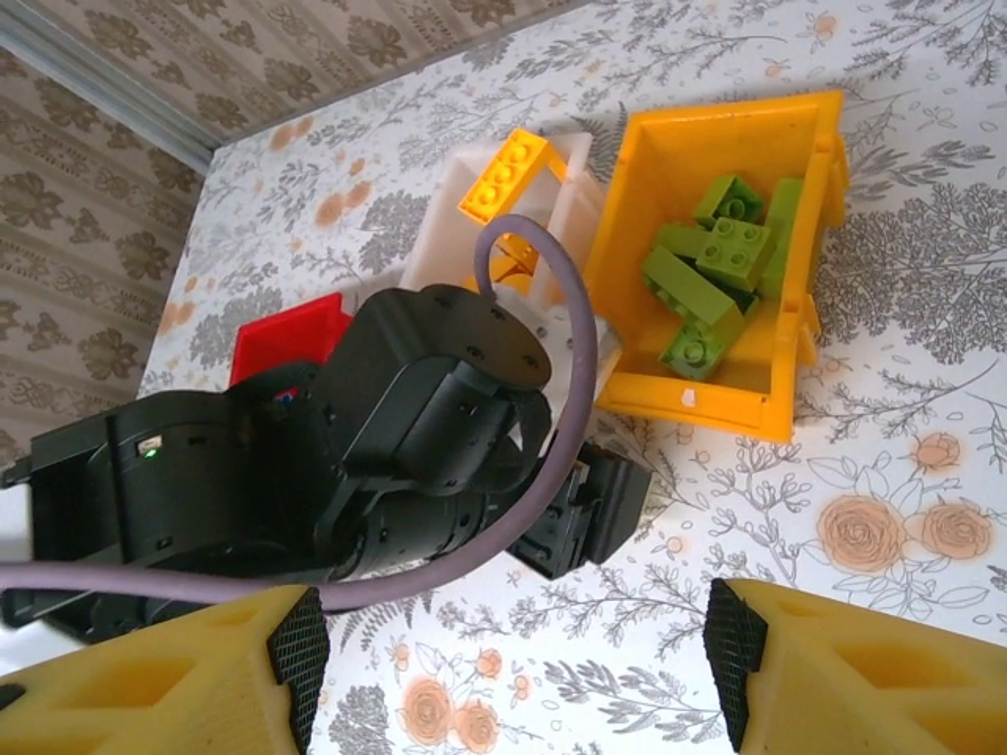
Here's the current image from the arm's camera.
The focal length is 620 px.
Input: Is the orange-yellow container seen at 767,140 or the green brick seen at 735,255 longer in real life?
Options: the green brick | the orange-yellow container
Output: the orange-yellow container
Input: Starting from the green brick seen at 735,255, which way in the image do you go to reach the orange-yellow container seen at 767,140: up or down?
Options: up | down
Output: up
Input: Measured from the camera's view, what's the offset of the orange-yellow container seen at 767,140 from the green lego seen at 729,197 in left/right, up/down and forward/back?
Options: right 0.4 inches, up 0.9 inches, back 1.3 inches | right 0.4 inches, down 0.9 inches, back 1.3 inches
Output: right 0.4 inches, up 0.9 inches, back 1.3 inches
